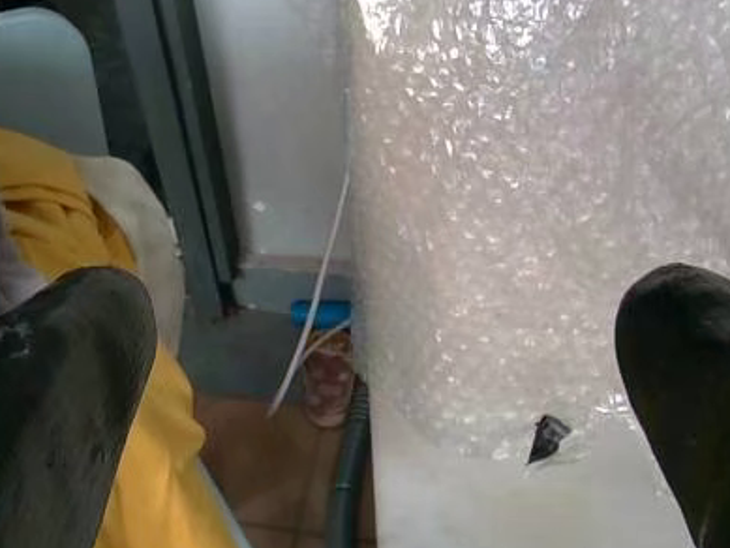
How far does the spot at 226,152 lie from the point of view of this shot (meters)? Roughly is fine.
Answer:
That's 1.05m.
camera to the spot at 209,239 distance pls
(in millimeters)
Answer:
Maybe 1094mm.
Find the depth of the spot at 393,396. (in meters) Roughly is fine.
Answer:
The spot at 393,396 sits about 0.47m away.
